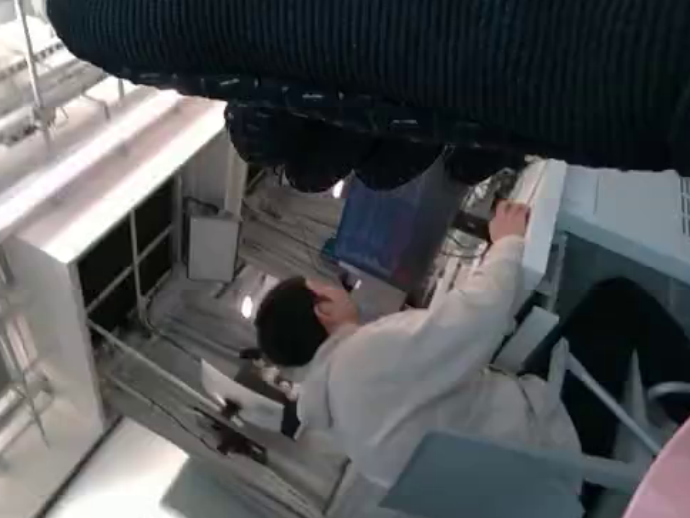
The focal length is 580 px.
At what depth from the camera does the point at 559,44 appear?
0.230 ft

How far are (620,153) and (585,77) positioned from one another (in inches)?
0.45

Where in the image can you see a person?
[434, 358]

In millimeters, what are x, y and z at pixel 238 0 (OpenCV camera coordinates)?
(-15, -37, 80)

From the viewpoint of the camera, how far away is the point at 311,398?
1171 mm

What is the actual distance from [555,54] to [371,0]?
24 millimetres

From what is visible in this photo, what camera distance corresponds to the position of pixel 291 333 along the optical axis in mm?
1265

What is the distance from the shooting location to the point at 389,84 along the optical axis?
8.0 centimetres

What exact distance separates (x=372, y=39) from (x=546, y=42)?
22mm

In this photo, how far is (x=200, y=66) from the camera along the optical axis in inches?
3.40

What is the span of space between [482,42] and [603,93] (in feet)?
0.053

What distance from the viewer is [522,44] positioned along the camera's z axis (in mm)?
72

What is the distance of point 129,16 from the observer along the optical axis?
0.085 m

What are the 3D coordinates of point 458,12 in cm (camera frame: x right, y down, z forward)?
(1.4, -3.1, 7.3)

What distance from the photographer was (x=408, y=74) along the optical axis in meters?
0.078
